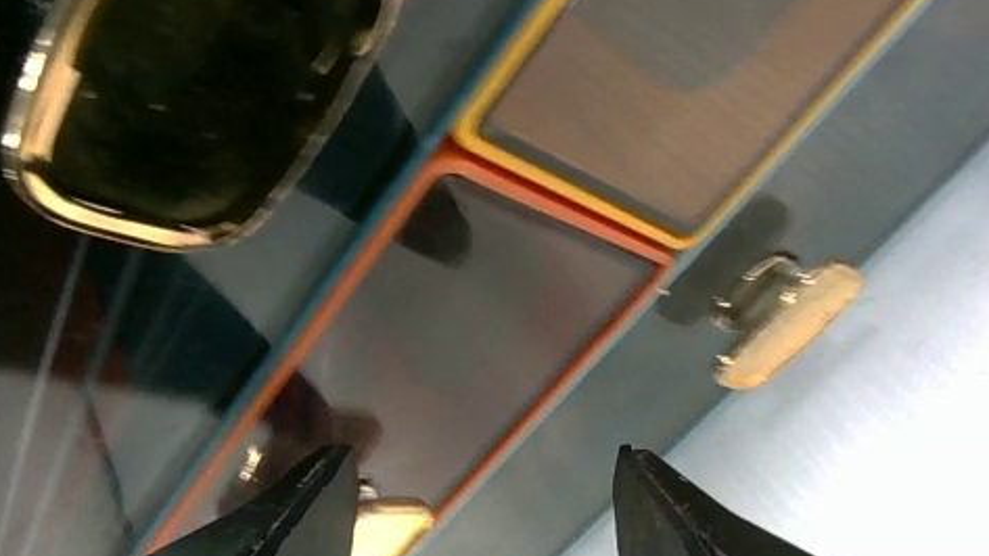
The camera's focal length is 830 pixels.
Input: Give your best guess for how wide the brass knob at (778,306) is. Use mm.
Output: around 32 millimeters
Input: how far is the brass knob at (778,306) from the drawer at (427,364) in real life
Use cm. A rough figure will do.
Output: around 9 centimeters
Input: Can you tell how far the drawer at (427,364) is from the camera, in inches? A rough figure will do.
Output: around 6 inches
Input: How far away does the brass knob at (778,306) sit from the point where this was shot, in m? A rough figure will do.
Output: around 0.18 meters
